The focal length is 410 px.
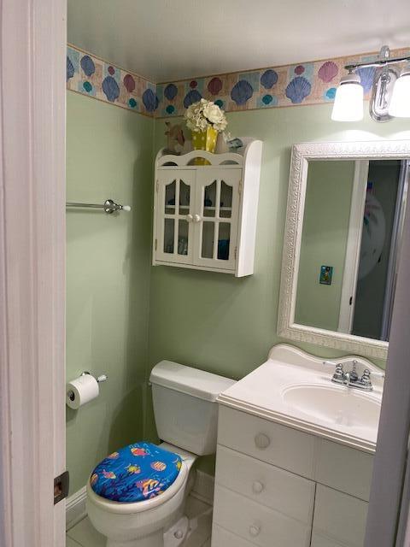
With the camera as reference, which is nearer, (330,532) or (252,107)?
(330,532)

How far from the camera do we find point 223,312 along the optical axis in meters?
2.14

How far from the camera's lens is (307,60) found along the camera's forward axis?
1.77 meters

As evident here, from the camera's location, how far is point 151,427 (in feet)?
8.09

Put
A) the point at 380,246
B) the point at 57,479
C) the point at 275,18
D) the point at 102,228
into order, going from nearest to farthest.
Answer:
the point at 57,479 < the point at 275,18 < the point at 380,246 < the point at 102,228

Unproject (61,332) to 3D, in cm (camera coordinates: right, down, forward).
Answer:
(-27, 11, 77)

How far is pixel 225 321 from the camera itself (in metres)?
2.14

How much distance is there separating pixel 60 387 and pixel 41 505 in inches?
8.7

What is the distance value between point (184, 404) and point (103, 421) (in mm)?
503

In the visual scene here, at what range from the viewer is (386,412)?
0.63 metres

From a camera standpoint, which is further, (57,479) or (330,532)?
(330,532)

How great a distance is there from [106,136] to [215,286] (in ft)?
3.03

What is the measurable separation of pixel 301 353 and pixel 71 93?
157 cm

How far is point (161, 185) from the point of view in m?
2.04

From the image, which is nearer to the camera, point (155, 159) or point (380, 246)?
point (380, 246)

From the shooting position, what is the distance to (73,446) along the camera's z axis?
203cm

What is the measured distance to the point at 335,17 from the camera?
1366 mm

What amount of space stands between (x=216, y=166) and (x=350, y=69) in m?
0.66

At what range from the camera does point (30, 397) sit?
0.73 metres

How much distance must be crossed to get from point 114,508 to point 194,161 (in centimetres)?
152

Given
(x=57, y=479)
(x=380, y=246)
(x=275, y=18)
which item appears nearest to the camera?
(x=57, y=479)

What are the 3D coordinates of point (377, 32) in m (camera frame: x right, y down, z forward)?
(0.62, -0.86, 1.47)

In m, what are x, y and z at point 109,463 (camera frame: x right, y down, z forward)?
(-0.41, 0.82, 1.77)
